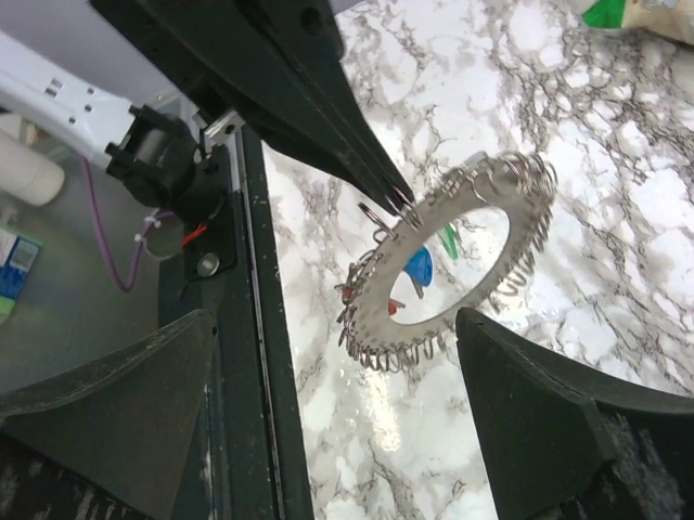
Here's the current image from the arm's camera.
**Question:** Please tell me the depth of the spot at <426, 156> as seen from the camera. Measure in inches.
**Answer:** 18.1

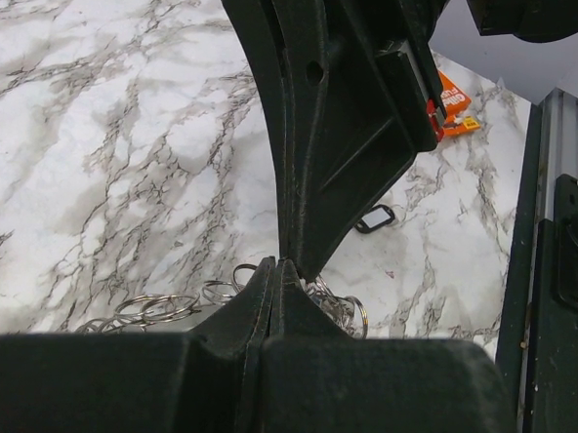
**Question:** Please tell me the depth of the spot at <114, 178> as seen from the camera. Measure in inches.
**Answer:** 12.8

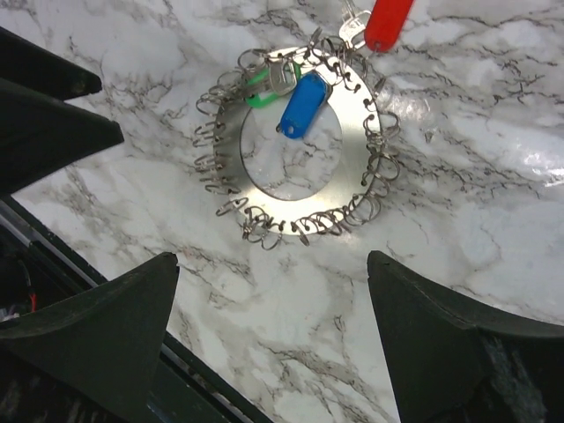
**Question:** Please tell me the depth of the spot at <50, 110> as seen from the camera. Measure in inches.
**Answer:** 6.6

